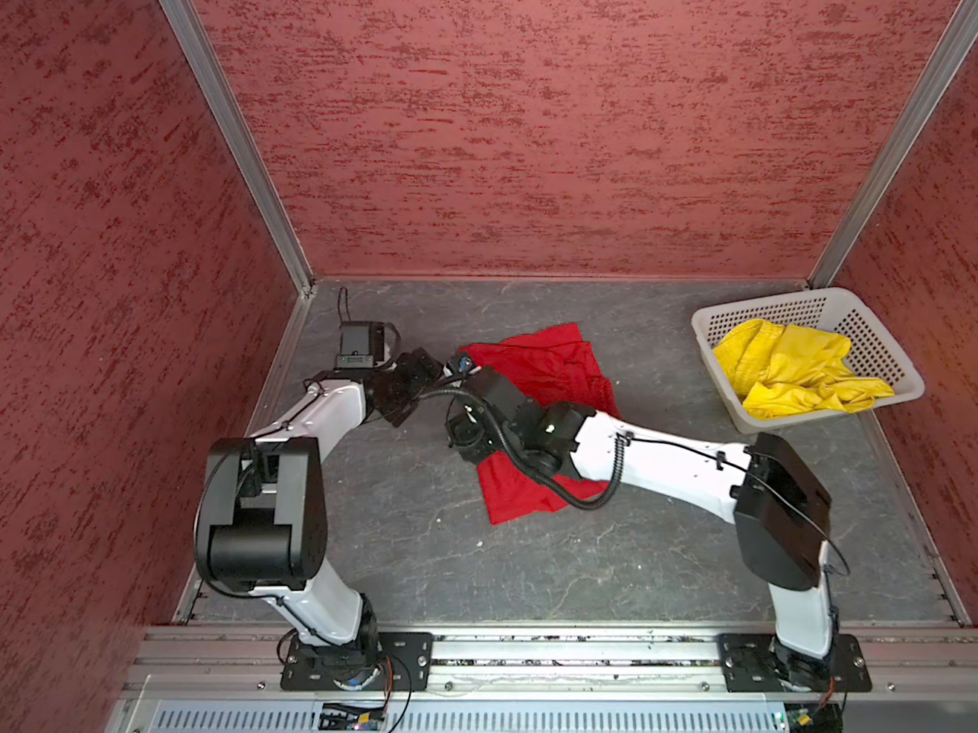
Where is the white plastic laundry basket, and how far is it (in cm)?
(837, 313), 109.4 cm
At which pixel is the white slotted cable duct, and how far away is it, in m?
(179, 719), 0.712 m
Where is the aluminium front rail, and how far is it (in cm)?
(954, 665), 76.9 cm
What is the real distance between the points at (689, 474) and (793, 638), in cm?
30.0
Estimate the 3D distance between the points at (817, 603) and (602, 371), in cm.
58.1
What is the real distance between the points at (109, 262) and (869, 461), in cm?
122.8
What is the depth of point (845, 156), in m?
1.040
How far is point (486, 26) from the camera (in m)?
0.844
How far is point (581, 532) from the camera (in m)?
0.877
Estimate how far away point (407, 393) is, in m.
0.859
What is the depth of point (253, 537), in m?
0.465
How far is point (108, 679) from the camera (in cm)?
70.8
